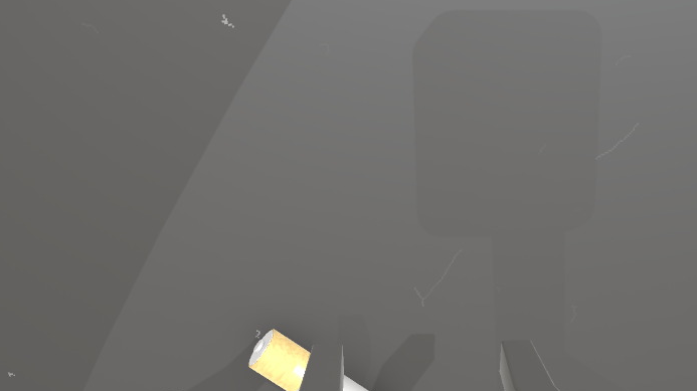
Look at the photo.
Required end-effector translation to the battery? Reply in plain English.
Seen from the gripper's frame, the fingertips reach the battery by moving 3.9 centimetres left, 2.7 centimetres down and 3.1 centimetres forward.
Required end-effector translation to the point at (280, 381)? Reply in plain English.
Seen from the gripper's frame, the fingertips reach the point at (280, 381) by moving 4.2 centimetres left, 3.0 centimetres down and 3.1 centimetres forward.
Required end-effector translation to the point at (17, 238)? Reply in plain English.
Seen from the gripper's frame, the fingertips reach the point at (17, 238) by moving 12.4 centimetres left, 1.2 centimetres up and 4.6 centimetres forward.
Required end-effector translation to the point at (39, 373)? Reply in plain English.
Seen from the gripper's frame, the fingertips reach the point at (39, 373) by moving 12.6 centimetres left, 3.9 centimetres down and 4.5 centimetres forward.
